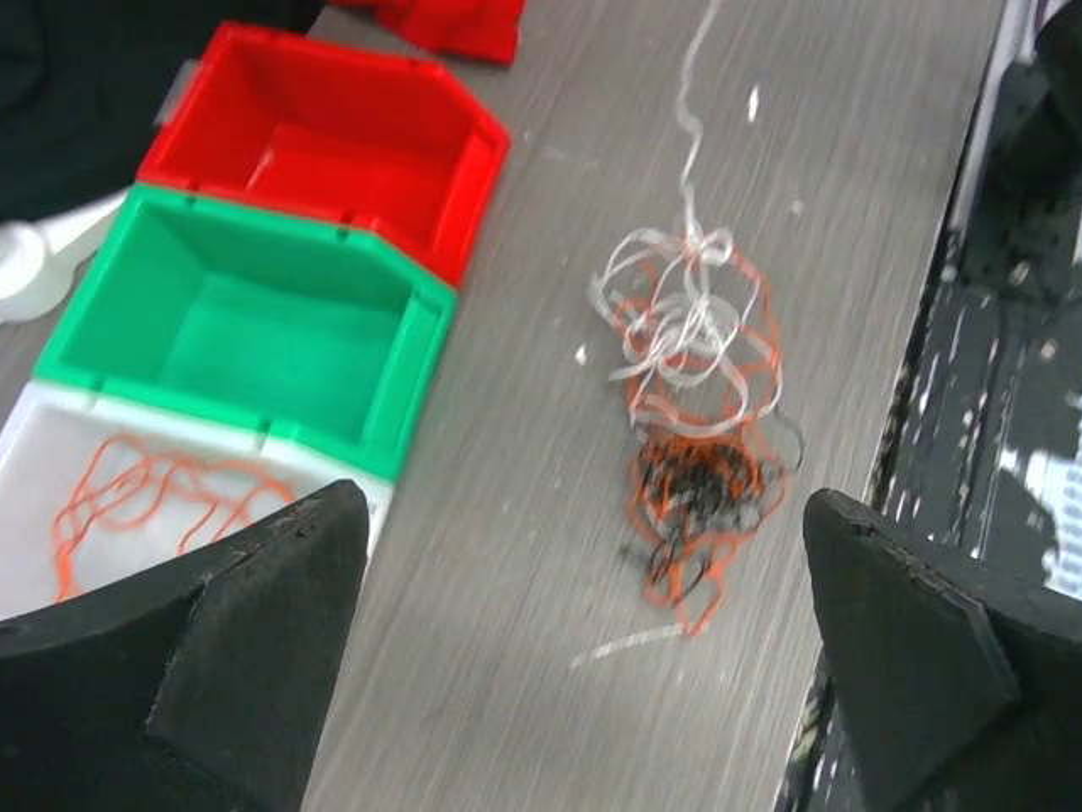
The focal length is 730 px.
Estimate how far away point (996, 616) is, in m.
0.080
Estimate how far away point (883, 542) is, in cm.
11.0
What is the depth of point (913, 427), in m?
0.450
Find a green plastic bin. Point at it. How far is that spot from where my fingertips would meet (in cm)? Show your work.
Where the fingertips would meet: at (582, 498), depth ≈ 14.9 cm
Green plastic bin: at (254, 320), depth ≈ 46.0 cm
Ahead = object depth - fingertip depth = 46.0 - 14.9 = 31.1 cm
Right of the fingertips ≈ -21.2 cm
Down from the fingertips ≈ -7.5 cm
Distance = √(ahead² + right² + down²) = √(31.1² + (-21.2)² + (-7.5)²) = 38.4 cm
